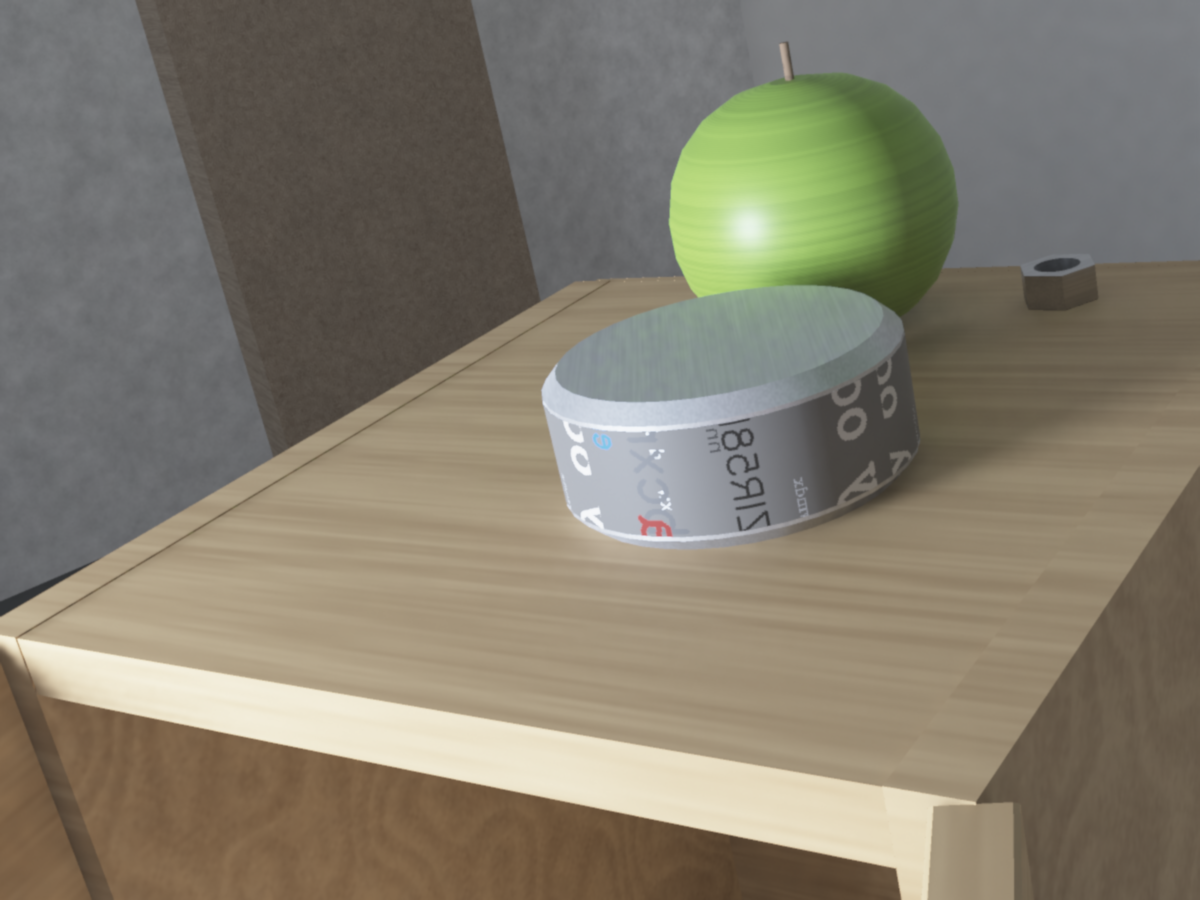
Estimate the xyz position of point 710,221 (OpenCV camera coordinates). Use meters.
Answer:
(0.030, -0.062, 0.436)

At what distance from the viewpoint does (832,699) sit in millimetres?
284

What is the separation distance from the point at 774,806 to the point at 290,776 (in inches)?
8.96

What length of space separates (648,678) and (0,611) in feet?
12.737

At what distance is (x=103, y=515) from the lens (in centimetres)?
407.3

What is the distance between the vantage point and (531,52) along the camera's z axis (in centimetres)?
460.0

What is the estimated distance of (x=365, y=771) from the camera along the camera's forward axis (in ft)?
1.603

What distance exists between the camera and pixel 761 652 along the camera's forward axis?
306 millimetres

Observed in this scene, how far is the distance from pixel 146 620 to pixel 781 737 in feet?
0.572

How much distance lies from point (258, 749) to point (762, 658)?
20.1 centimetres

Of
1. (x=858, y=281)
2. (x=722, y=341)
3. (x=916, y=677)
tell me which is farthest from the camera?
(x=858, y=281)

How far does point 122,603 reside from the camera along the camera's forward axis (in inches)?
15.57

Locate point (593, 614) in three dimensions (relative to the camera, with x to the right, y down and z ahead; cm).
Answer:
(-0.1, 3.4, 33.5)

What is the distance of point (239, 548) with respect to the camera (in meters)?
0.413

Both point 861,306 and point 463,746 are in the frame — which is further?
point 861,306

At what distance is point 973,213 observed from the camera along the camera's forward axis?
4587mm

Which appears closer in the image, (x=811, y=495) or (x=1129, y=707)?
(x=1129, y=707)
